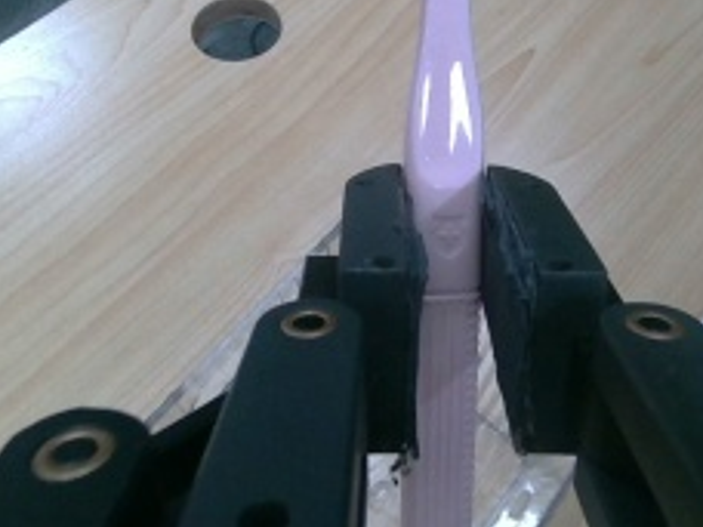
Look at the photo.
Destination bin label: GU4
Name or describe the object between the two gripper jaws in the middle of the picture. a long pinkish-purple handle, likely a toothbrush
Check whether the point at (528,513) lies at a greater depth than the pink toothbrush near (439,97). yes
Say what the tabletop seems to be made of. The tabletop seems to be made of light wood or a wood-grain laminate.
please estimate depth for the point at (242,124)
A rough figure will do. Estimated at 0.34 m.
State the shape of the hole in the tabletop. round
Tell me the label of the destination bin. The destination bin is labelled GU4.
